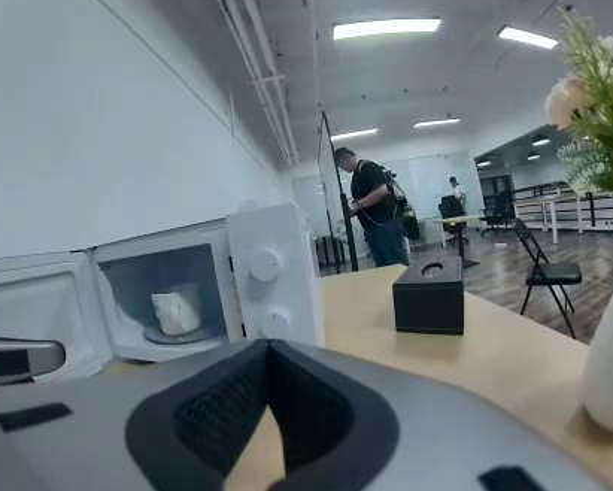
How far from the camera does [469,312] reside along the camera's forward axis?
43.0 centimetres

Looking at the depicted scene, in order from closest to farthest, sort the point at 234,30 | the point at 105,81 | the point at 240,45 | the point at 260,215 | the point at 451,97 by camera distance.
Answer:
1. the point at 260,215
2. the point at 105,81
3. the point at 234,30
4. the point at 240,45
5. the point at 451,97

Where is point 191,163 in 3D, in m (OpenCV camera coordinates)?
(-0.760, -0.552, 1.320)

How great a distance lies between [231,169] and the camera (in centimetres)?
213.5

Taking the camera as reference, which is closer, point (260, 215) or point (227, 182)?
point (260, 215)

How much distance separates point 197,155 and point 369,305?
1.49 metres

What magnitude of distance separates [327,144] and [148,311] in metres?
1.48

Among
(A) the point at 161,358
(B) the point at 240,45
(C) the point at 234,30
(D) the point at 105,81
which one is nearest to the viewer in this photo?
(A) the point at 161,358

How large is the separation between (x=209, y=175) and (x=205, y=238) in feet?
4.89

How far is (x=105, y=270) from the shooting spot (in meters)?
0.36

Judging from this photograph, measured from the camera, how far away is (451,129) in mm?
4792

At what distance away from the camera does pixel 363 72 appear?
139.34 inches

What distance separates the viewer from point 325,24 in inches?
91.58

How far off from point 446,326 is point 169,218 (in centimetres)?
119.4

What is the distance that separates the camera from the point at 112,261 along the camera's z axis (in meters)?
0.36

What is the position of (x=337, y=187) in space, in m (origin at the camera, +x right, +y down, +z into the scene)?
(0.208, -0.374, 1.440)

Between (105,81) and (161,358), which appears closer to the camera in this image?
(161,358)

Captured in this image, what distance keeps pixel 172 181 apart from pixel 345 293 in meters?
1.07

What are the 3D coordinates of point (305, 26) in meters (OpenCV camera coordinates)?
(0.101, -2.950, 2.293)

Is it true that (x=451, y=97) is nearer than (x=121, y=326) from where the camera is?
No

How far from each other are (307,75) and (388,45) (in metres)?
1.45

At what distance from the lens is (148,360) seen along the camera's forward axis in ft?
1.14

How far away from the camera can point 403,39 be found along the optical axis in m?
2.72
